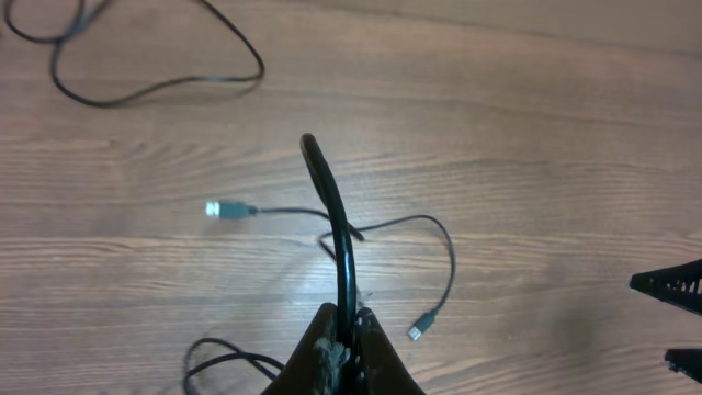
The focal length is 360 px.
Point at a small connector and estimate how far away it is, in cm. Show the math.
Position in the image: (425, 322)
Edge pixels: (409, 337), (433, 313)
Span in pixels = √((433 - 409)² + (337 - 313)²) = 34 px
Physical span ≈ 4.4 cm
Distance = focal length × physical span / span in pixels = 360 × 4.4 / 34 = 46.6 cm
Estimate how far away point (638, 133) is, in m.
0.643
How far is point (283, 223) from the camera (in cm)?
45.8
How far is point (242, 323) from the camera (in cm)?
41.4
